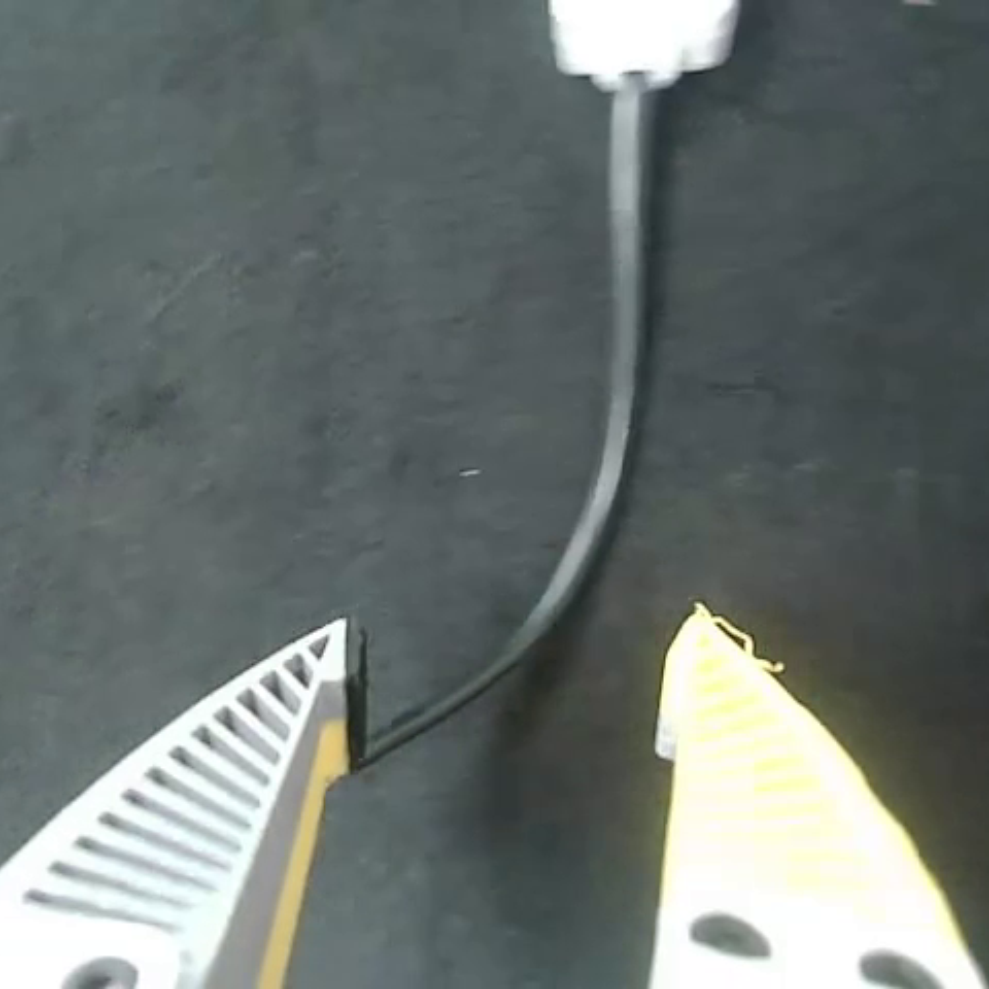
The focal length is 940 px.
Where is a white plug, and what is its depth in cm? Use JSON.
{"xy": [604, 40], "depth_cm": 15.8}
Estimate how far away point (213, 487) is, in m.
0.166
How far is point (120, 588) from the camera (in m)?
0.166
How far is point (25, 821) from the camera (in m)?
0.160
